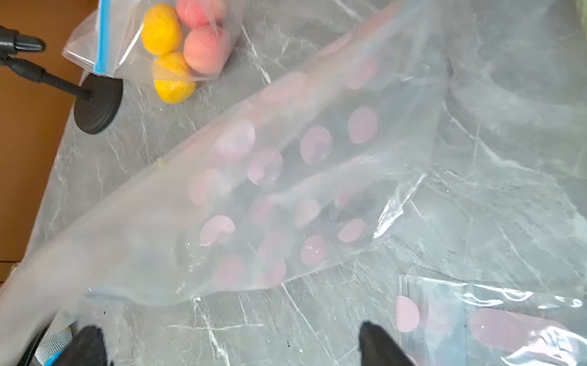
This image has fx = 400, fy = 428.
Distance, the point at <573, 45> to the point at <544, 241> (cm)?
15 cm

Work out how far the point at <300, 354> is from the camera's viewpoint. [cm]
42 cm

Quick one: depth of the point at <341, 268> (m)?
0.42 m

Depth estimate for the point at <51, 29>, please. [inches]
26 in

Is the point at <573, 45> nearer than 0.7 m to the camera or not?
yes

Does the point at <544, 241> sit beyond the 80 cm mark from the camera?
no

